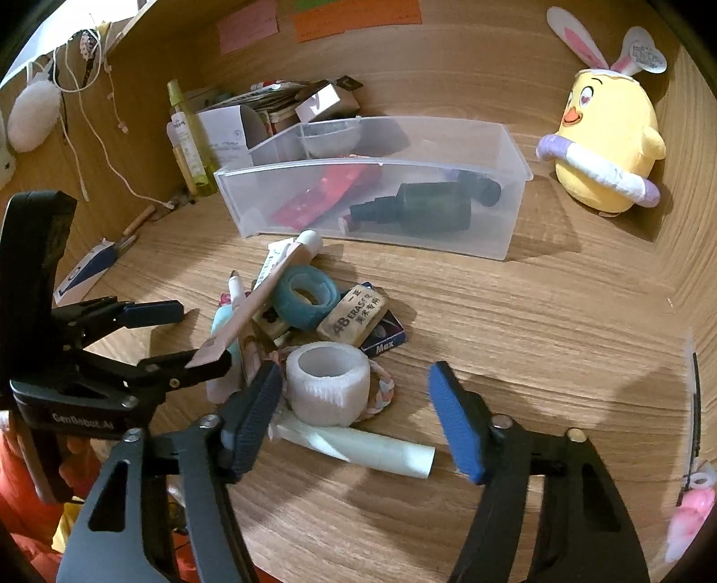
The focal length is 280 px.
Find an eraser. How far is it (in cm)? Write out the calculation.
Location: (356, 318)
Edge pixels: (337, 304), (371, 332)
Apparent span = sqrt((371 - 337)^2 + (332 - 304)^2) = 44 px
Real span: about 2.5 cm
Distance = focal length * real span / apparent span = 280 * 2.5 / 44 = 15.9 cm
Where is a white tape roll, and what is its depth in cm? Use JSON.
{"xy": [330, 388], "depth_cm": 11.0}
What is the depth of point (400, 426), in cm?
12.4
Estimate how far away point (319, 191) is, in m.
0.20
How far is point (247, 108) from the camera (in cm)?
29.3
